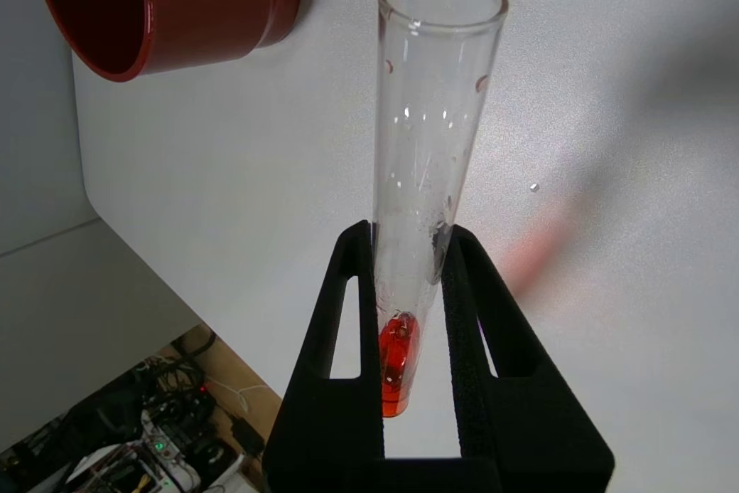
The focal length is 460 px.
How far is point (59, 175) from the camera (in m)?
0.454
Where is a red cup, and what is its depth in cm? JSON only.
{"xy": [168, 33], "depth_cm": 18.0}
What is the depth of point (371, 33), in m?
0.223
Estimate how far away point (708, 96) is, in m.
0.156
